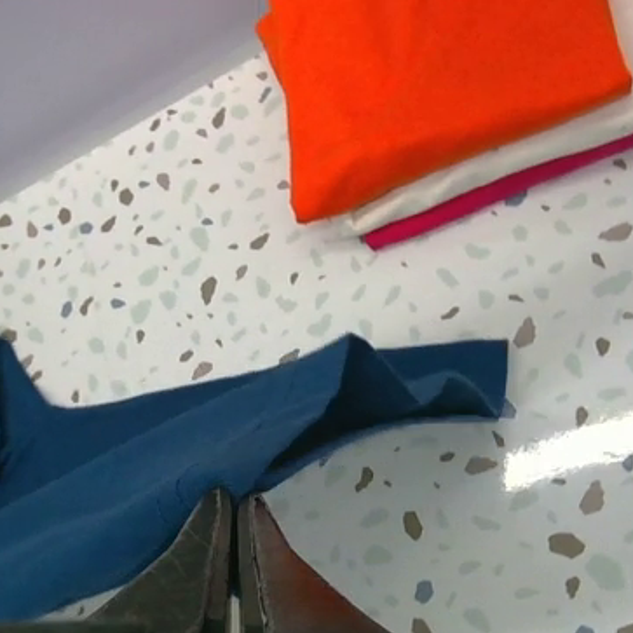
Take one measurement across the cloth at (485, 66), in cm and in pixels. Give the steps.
True size ~ 21.9 cm
Edges: (286, 107), (616, 40)
Size in the image = sqrt((616 - 286)**2 + (107 - 40)**2) = 337 px
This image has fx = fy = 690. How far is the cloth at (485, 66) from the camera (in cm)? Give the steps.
Depth = focal length * true size / size in the image = 690 * 21.9 / 337 = 44.8 cm
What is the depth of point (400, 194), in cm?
48.5
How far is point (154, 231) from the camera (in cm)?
61.9
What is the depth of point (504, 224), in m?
0.492
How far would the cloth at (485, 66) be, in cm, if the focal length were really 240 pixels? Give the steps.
Depth = focal length * true size / size in the image = 240 * 21.9 / 337 = 15.6 cm
